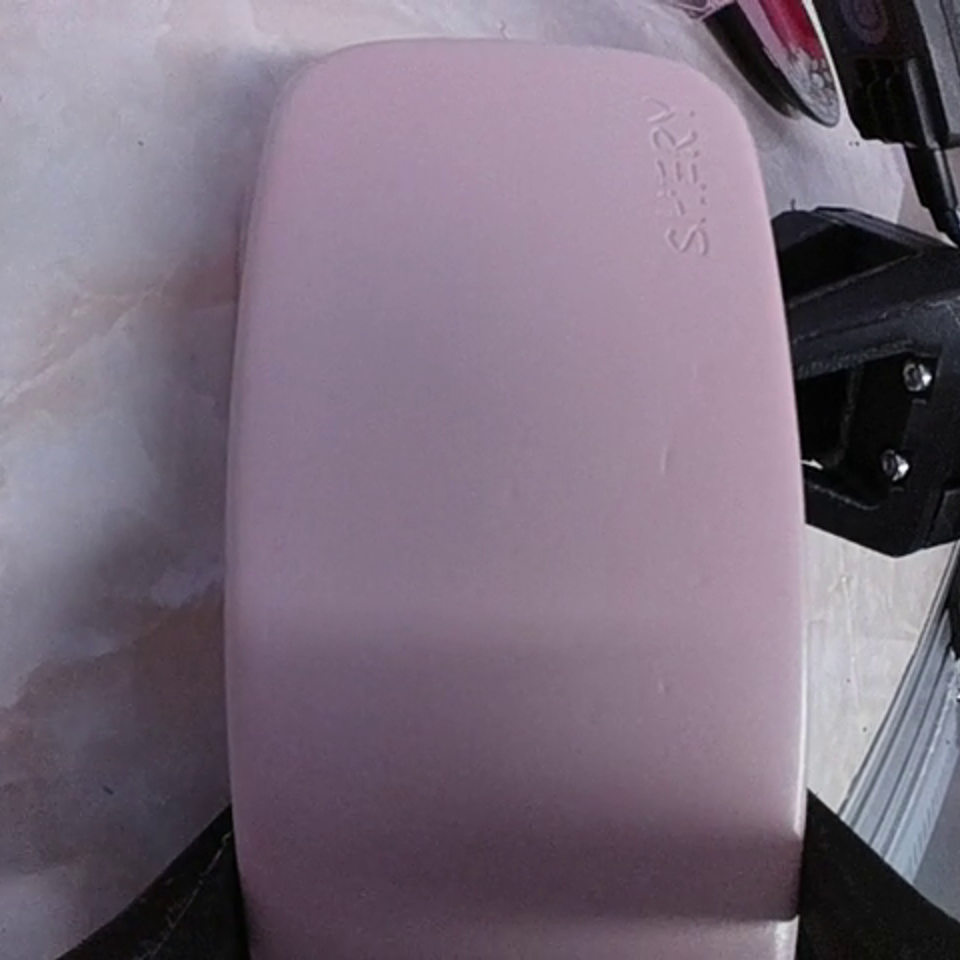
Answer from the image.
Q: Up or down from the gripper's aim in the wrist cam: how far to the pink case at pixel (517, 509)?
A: 0.050 meters up
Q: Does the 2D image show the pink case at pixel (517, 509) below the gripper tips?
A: No
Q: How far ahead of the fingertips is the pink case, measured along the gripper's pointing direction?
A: About 0.006 meters
